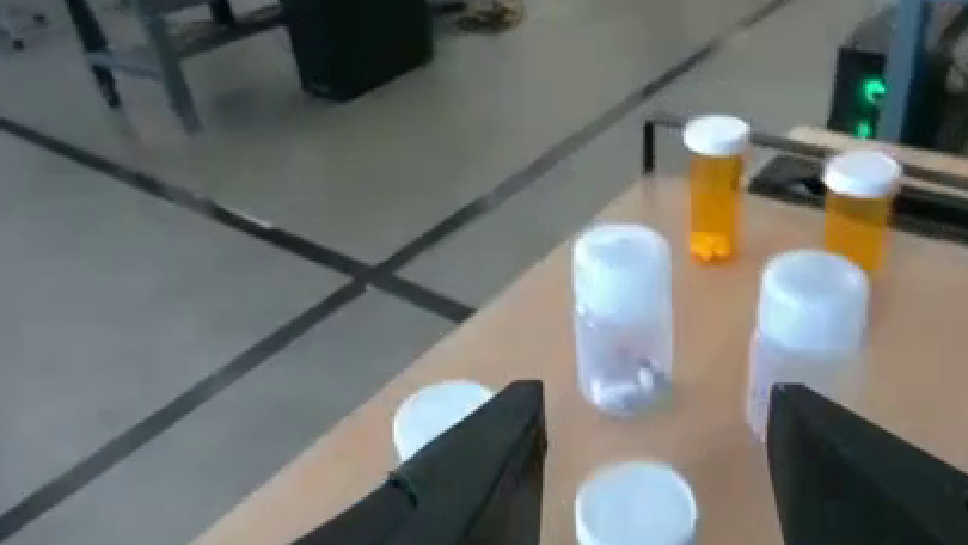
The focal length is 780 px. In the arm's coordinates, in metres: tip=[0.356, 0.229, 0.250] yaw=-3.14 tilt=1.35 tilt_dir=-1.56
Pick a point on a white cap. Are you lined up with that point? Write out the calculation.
White cap: at (634, 503)
Going straight down, the gripper lands: below the picture
Error right in the picture ≈ -0.006 m
Error up in the picture ≈ 0.037 m
Picture right, in the arm's axes = (cos(yaw), sin(yaw)) = (cos(-3.14), sin(-3.14)) = (-1.000, -0.002)
Picture up, in the arm's axes = (-sin(yaw), cos(yaw)) = (0.002, -1.000)
Move = error right * picture right + error up * picture up = -0.006 * (-1.000, -0.002) + 0.037 * (0.002, -1.000) = (0.006, -0.037) m
Goal = tip + move = (0.356, 0.229) + (0.006, -0.037) = (0.362, 0.192) m
Distance to move = sqrt(0.006^2 + (-0.037)^2) = 0.037 m
Lined up (within 0.02 m)? 0.037 >= 0.02, so no
